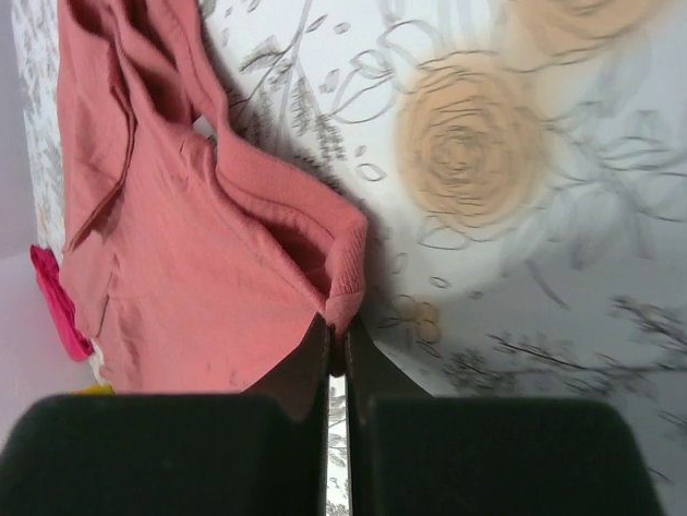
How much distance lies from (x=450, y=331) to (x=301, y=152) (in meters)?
0.075

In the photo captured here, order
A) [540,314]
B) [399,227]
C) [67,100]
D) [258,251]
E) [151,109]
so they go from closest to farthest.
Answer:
[540,314], [399,227], [258,251], [151,109], [67,100]

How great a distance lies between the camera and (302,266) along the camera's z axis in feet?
0.512

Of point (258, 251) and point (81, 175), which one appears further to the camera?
point (81, 175)

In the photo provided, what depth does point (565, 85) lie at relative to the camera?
0.262 ft

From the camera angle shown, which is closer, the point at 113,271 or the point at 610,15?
the point at 610,15

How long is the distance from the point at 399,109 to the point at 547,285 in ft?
0.183

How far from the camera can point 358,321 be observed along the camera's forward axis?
131 millimetres

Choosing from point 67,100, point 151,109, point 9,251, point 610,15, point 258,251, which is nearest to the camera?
point 610,15

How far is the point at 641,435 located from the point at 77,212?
340 mm

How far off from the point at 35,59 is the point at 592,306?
1.585 ft

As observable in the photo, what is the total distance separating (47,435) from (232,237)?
0.151m

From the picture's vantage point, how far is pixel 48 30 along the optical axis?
32.2cm

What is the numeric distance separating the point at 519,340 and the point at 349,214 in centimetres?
6.0

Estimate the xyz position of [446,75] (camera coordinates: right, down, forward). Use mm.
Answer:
(23, -41, 97)

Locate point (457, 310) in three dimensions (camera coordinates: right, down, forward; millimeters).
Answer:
(31, 14, 116)

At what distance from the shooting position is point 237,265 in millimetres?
187

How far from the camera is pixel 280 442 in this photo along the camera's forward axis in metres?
0.041

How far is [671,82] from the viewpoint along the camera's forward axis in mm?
69

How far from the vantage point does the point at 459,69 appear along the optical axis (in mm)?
94

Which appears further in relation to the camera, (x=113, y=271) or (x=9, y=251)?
(x=9, y=251)

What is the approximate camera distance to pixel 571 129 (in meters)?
0.081

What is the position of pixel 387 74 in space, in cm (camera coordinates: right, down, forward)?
(1.1, -4.6, 10.9)
